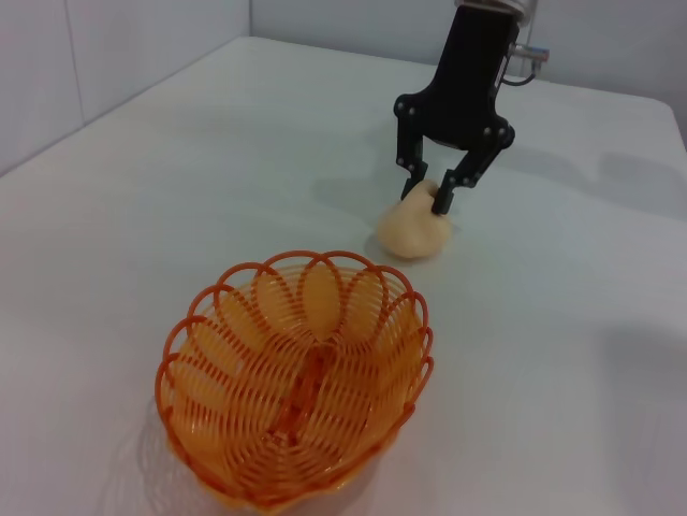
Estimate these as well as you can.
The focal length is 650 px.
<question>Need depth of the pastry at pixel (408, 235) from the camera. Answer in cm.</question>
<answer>47.4 cm.</answer>
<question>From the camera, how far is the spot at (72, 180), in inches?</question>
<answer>21.9 in.</answer>
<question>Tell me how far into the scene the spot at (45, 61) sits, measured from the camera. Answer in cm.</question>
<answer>56.1 cm.</answer>
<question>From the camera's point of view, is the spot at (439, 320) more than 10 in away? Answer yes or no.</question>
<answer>Yes.</answer>
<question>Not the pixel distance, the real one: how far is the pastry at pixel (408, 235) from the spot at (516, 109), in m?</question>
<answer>0.384 m.</answer>
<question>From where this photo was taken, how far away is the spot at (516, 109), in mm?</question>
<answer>782 mm.</answer>
